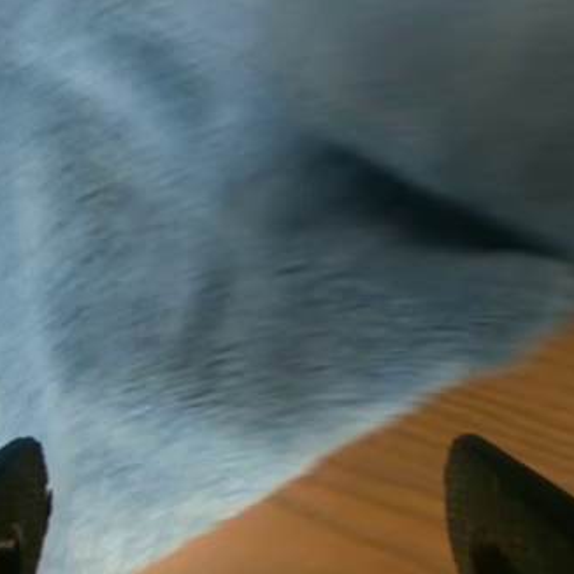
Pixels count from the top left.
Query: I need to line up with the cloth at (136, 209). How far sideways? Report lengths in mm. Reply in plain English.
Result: Measured left/right from the fingertips, the cloth at (136, 209) sits 27 millimeters left.
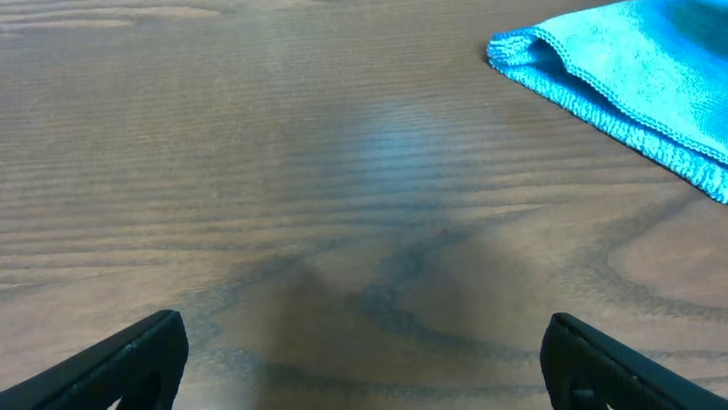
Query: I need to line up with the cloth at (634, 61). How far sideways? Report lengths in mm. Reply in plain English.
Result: Measured left/right from the fingertips, the cloth at (634, 61) sits 171 millimeters right.
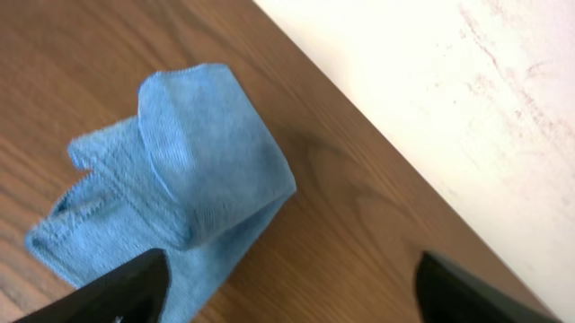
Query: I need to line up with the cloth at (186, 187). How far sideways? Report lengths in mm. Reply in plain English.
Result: Measured left/right from the fingertips, the cloth at (186, 187) sits 72 millimeters left.
